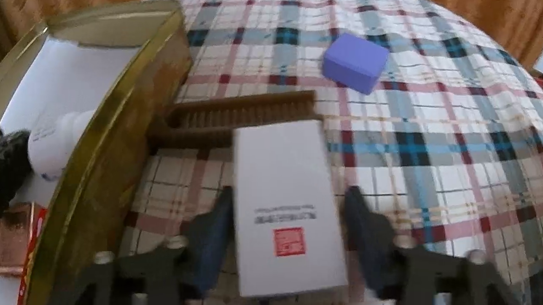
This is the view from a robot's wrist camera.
Q1. The gold tin at (103,135) to the white box at (287,207), how far? (Unit: mm)
A1. The Euclidean distance from the gold tin to the white box measures 86 millimeters.

Q2. The purple block at (355,65) to the table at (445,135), how far? (Unit: mm)
A2. The Euclidean distance from the purple block to the table measures 76 millimeters.

Q3. Is the white box's width under 20 millimeters? (Y/N)
A3. N

Q4. What depth does the camera see the brown brush at? (Unit: mm)
A4. Looking through the camera, the brown brush is about 139 millimeters away.

Q5. Which lies at a shorter distance from the camera: the white box or the table?
A5. Between the white box and the table, the lens is nearest to the white box.

Q6. Does the purple block measure wider than 17 millimeters across? (Y/N)
A6. Y

